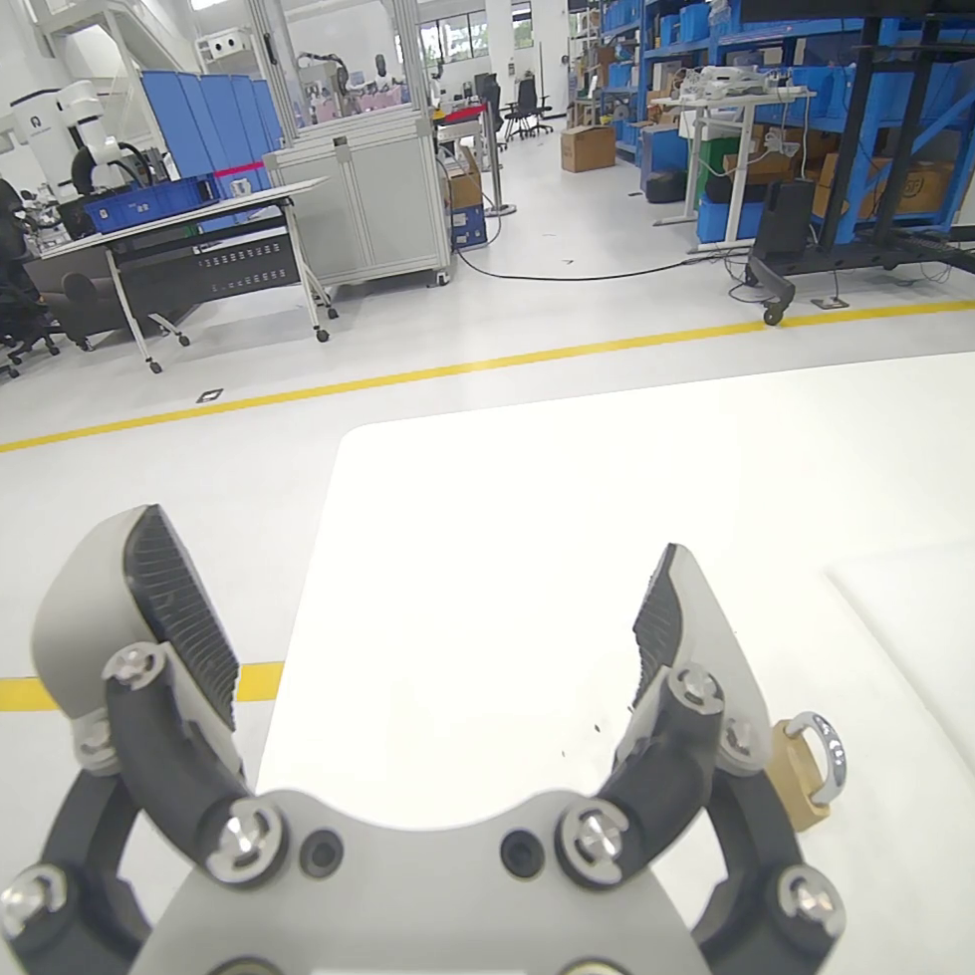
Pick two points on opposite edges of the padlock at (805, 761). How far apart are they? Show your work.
Real size ≈ 4.5 cm
Edge pixels: (786, 720), (830, 811)
Size in pixels = √((830 − 786)² + (811 − 720)²) = 101 px
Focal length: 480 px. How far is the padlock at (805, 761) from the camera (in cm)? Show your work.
Distance = focal length × real size ÷ size in pixels = 480 × 4.5 ÷ 101 = 21.4 cm
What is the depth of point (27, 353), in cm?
389.0
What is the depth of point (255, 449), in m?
2.01
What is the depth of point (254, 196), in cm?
239.7
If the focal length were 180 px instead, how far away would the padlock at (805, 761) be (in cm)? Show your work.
Distance = focal length × real size ÷ size in pixels = 180 × 4.5 ÷ 101 = 8.0 cm
